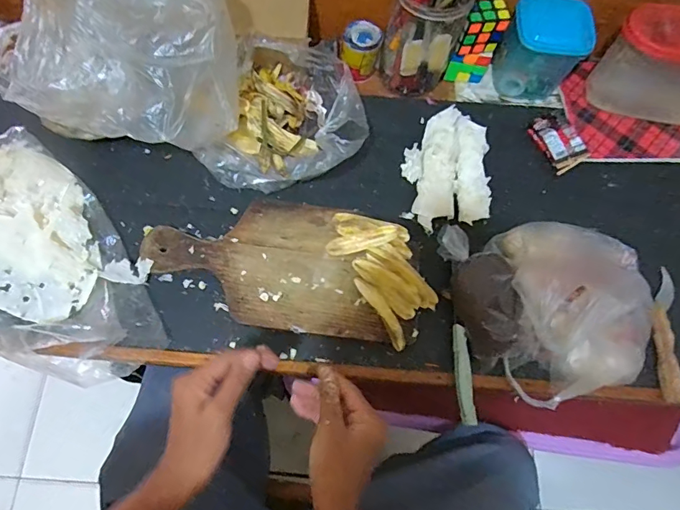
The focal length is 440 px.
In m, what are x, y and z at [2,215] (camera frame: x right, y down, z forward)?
(-0.412, -0.048, 0.500)

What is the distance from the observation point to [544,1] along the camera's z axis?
620mm

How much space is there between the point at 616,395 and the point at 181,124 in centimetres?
56.9

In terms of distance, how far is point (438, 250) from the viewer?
56.1cm

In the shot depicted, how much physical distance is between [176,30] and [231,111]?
0.332ft

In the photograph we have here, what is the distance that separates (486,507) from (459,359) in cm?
21.0

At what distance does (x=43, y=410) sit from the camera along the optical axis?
97.5 cm

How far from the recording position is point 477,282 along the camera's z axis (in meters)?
0.52

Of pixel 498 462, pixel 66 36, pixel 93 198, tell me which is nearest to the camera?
pixel 66 36

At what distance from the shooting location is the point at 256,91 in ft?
1.89

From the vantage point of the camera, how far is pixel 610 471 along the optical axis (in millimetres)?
1039

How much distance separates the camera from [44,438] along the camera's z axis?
976 millimetres

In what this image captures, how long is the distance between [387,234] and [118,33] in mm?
368

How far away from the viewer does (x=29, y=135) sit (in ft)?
1.82

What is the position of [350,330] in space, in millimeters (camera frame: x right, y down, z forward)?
(11, 88, 520)

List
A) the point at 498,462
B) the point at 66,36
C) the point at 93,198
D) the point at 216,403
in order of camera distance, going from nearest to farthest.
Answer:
the point at 216,403, the point at 66,36, the point at 93,198, the point at 498,462

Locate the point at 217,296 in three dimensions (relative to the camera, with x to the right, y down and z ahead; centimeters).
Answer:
(-15.2, 5.2, 53.1)

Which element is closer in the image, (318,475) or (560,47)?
(318,475)

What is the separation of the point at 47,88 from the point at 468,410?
1.937ft

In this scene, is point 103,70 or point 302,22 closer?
point 103,70

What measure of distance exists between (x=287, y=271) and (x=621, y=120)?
0.52 metres

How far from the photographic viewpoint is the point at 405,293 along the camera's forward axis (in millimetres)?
515

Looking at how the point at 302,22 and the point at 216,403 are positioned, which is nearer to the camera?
the point at 216,403
